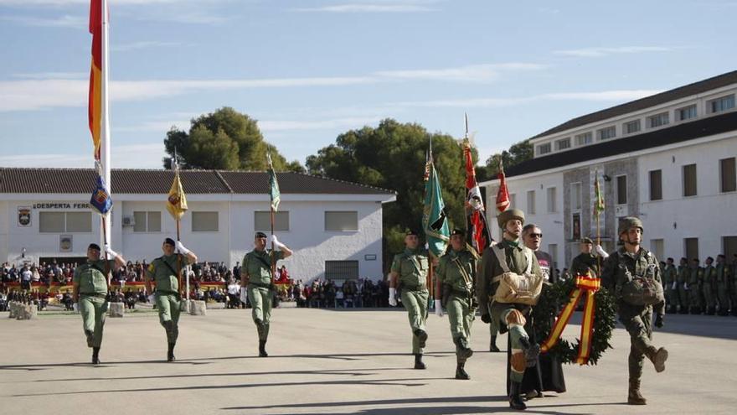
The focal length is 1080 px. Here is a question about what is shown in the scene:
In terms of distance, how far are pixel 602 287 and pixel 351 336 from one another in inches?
494

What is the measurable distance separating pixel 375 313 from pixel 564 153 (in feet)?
94.8

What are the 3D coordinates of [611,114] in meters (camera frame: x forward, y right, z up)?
(60.16, 13.59, 5.19)

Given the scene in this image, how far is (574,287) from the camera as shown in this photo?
37.3 feet

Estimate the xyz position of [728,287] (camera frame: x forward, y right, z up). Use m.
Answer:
(32.72, 10.93, -2.44)

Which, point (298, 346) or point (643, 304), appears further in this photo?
point (298, 346)

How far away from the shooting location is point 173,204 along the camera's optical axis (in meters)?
34.3

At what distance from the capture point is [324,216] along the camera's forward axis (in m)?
64.3

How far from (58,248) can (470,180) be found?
4631 centimetres

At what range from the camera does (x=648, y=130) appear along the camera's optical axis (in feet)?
180

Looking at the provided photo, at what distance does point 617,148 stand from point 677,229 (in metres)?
8.09

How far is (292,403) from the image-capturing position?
1177cm

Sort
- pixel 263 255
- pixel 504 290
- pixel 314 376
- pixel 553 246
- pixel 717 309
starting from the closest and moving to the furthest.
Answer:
pixel 504 290, pixel 314 376, pixel 263 255, pixel 717 309, pixel 553 246

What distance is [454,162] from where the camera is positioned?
76.1 meters

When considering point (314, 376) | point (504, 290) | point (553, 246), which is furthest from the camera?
point (553, 246)

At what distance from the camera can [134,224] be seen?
2399 inches

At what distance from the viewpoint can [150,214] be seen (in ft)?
202

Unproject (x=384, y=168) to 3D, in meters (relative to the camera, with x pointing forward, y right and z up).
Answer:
(79.94, 1.21, 2.86)

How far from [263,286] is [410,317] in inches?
137

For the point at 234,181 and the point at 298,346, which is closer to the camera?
the point at 298,346

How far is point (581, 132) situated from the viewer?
62.6 m

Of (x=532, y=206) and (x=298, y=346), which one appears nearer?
(x=298, y=346)

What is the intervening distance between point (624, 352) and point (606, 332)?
22.1 ft
